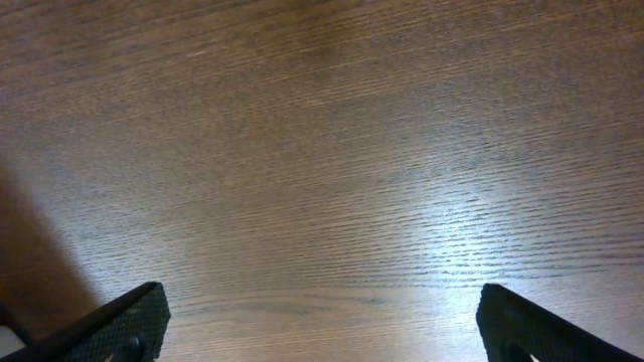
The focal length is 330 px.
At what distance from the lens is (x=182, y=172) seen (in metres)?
0.171

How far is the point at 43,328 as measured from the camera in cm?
23.1

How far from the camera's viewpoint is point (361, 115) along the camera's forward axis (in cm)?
15.4

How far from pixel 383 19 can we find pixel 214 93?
0.268 feet

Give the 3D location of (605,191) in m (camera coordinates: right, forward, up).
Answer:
(0.150, 0.169, -0.006)

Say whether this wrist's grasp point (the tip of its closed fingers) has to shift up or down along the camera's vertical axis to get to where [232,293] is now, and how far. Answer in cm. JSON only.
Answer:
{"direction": "down", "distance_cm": 3.8}

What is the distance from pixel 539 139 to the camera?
0.516 feet

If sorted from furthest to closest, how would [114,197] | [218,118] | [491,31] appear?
[114,197] → [218,118] → [491,31]

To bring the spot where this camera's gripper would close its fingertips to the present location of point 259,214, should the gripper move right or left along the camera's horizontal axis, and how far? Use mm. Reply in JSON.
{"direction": "left", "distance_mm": 33}

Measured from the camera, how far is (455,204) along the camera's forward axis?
175 millimetres

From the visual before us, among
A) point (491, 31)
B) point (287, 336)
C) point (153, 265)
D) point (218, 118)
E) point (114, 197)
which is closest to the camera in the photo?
point (491, 31)

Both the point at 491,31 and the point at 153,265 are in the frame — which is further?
the point at 153,265

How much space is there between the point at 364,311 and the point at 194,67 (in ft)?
0.571

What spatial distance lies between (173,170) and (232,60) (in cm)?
6.6

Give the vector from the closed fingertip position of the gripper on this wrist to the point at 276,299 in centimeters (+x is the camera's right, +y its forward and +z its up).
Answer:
(-2.7, 11.5, -4.2)

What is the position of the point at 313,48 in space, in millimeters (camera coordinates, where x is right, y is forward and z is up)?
(-2, 142, 57)

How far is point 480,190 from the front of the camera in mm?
171

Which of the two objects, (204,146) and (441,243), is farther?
(441,243)

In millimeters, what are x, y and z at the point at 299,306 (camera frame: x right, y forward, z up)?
(-13, 212, -82)

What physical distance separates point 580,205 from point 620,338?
120 mm

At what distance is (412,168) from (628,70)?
3.97 inches

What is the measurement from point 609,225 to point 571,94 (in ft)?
0.277

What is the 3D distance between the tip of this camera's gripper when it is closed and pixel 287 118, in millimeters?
90

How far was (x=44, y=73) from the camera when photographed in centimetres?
15.0

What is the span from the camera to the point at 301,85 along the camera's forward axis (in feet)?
0.489

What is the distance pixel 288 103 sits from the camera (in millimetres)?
153

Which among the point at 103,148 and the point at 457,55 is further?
the point at 103,148
